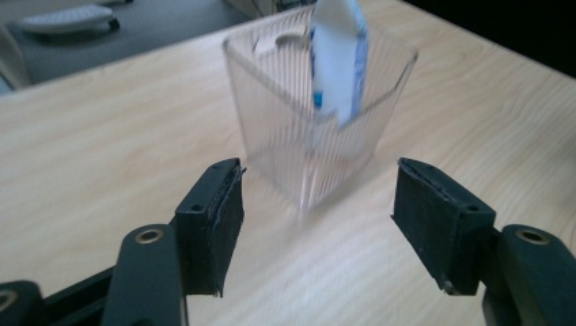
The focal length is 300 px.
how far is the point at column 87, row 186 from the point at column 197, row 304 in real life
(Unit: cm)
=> 14.8 cm
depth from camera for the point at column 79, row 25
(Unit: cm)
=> 156.3 cm
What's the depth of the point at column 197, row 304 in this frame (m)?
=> 0.198 m
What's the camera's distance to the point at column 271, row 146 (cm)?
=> 22.9 cm
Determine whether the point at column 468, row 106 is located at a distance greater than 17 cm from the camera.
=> yes
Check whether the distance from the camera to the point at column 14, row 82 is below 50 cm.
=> no
